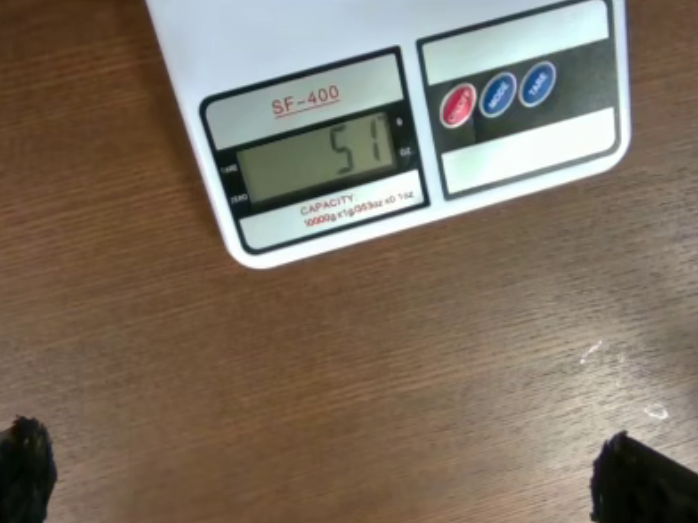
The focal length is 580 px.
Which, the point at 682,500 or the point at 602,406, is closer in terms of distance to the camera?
the point at 682,500

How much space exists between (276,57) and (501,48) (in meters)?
0.07

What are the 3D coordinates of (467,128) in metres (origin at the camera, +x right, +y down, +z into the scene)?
(0.041, -0.046, 0.201)

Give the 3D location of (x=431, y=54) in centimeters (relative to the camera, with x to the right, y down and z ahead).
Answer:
(2.7, -6.8, 19.1)

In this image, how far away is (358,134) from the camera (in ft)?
0.64

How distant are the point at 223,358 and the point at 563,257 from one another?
142 mm

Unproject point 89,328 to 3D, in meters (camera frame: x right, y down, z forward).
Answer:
(-0.099, 0.025, 0.217)

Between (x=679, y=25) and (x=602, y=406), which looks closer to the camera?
(x=679, y=25)

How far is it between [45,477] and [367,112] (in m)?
0.14

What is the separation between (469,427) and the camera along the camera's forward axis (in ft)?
0.81

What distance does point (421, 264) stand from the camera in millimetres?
228

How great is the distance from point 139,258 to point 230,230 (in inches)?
1.62

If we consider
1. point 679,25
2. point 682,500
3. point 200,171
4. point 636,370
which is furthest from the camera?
point 636,370

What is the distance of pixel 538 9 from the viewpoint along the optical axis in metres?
0.19

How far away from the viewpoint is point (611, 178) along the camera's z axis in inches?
9.08

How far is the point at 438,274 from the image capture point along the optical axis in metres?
0.23

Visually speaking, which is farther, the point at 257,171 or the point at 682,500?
the point at 257,171

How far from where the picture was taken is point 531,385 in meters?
0.25

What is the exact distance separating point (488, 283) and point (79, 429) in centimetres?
17.3

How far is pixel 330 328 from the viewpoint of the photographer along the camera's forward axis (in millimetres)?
230

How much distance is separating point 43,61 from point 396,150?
0.410 ft

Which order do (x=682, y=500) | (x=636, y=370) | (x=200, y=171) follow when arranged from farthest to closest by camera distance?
(x=636, y=370), (x=200, y=171), (x=682, y=500)

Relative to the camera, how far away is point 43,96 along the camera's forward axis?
0.647 ft
